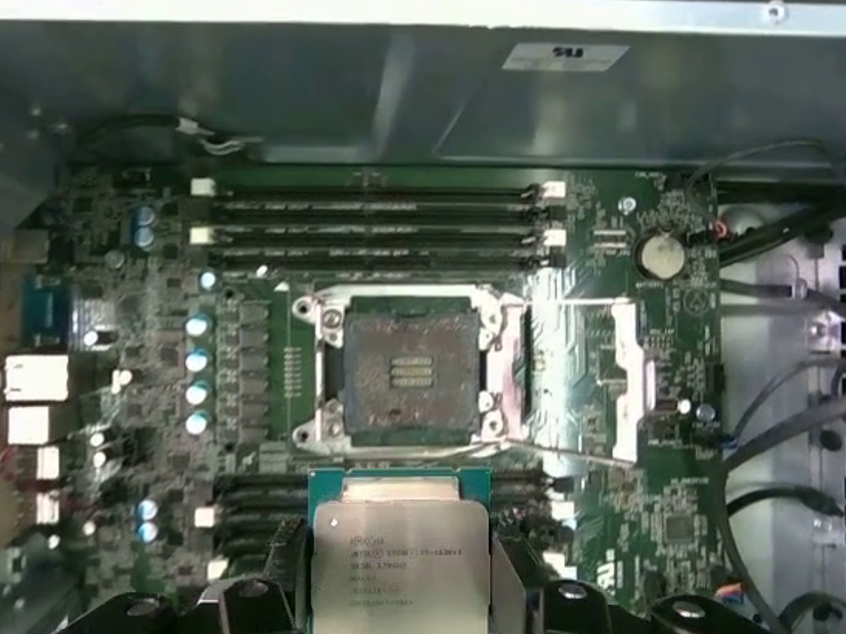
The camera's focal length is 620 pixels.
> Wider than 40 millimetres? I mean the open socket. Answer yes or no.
Yes.
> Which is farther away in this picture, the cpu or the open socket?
The open socket.
